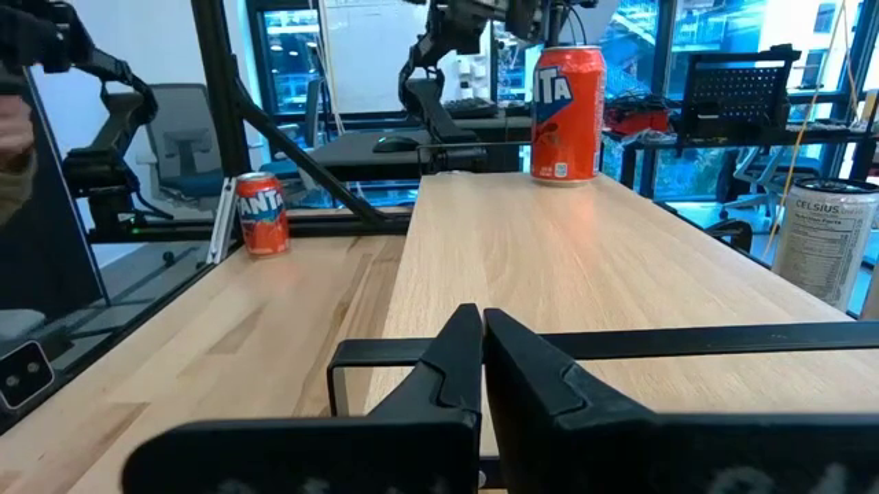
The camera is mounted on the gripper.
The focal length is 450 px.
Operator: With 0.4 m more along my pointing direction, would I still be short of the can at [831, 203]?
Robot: No.
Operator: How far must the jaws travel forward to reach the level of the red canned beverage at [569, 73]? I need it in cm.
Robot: 31.7
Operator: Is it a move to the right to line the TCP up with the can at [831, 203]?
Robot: Yes.
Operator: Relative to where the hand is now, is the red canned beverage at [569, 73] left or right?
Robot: right
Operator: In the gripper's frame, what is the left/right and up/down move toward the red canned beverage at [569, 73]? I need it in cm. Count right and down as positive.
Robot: 9.4, -6.3
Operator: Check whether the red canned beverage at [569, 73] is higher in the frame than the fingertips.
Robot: Yes.
